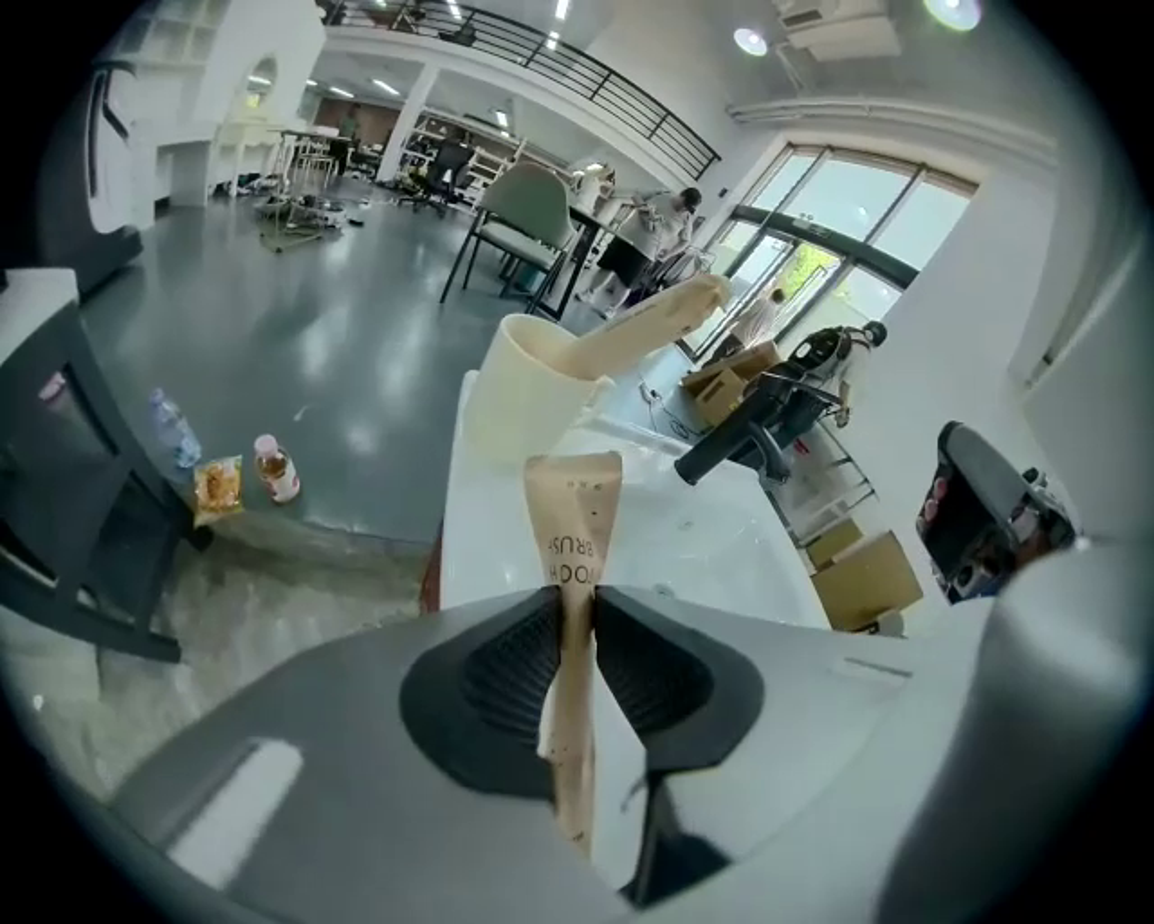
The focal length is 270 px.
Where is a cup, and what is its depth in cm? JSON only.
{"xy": [523, 405], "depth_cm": 18.0}
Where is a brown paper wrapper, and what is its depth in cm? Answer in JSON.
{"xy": [574, 563], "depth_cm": 9.7}
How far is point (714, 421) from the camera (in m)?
2.294
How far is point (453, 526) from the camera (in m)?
0.161
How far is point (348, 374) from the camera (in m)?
0.727
